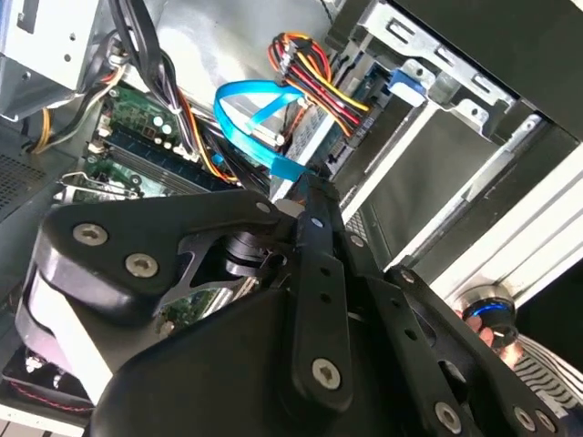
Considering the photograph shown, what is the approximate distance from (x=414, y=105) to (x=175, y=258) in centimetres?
14.0

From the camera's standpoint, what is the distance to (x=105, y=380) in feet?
0.200

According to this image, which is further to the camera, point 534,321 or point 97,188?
point 534,321

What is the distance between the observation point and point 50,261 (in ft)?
0.216

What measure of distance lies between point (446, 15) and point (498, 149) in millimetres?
73

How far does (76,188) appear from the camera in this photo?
1.099ft

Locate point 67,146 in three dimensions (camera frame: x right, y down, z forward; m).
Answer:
(-0.213, -0.068, 0.343)

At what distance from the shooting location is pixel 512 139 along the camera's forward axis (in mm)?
175

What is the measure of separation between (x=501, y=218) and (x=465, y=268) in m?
0.273

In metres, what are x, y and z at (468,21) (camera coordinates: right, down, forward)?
(0.071, -0.078, 0.142)

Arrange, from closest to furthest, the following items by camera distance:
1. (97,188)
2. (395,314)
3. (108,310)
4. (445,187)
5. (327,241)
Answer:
(108,310)
(395,314)
(327,241)
(445,187)
(97,188)

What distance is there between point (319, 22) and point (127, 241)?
280mm

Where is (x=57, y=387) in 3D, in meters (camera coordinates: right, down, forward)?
(-0.199, 0.146, 0.306)

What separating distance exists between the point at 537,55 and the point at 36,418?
0.420 meters

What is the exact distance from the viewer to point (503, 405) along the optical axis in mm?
80

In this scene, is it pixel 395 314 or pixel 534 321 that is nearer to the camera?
pixel 395 314

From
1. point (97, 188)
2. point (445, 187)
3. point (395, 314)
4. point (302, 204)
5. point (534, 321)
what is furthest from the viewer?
point (534, 321)

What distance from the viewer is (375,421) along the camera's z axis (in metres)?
0.067

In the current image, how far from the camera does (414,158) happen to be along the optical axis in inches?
11.61

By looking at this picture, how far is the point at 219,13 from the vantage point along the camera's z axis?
0.292 metres

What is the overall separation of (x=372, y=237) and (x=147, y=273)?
0.789ft

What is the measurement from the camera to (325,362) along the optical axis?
0.216 feet

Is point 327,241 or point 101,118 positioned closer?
point 327,241
